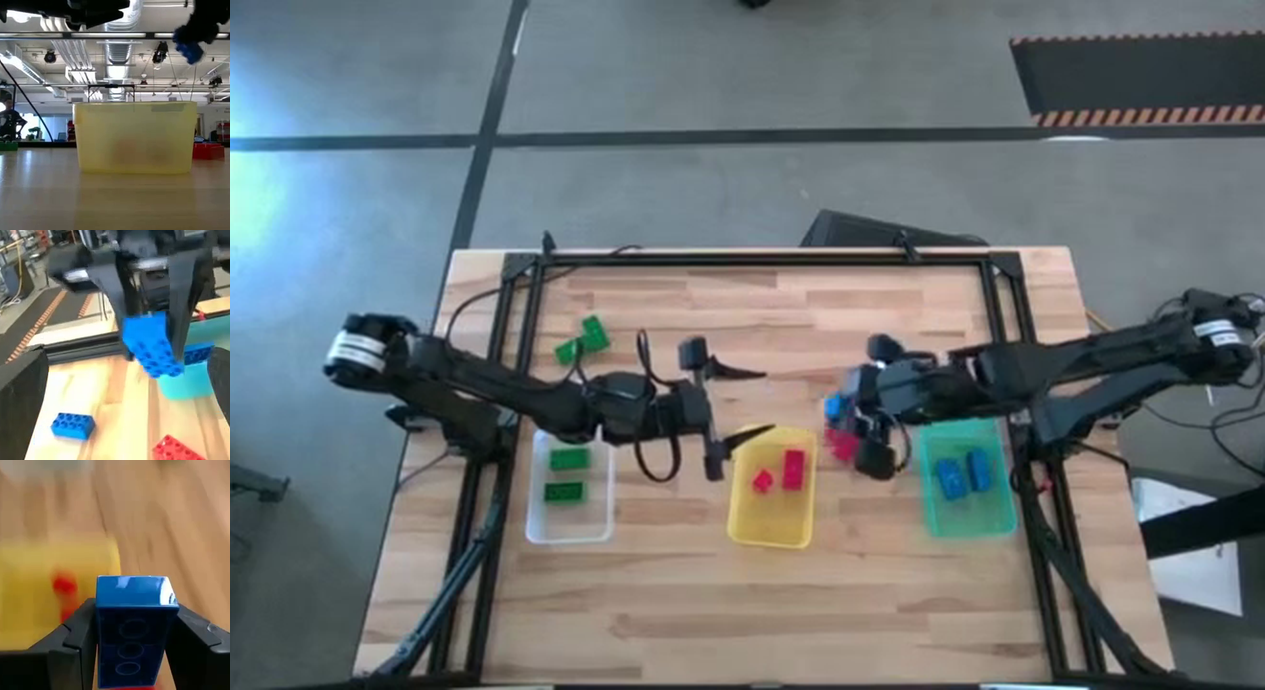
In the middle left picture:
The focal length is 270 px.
Prompt: Give me a length estimate for the blue block at (71,425). Measure in centimetres. Digits only.
Response: 6.7

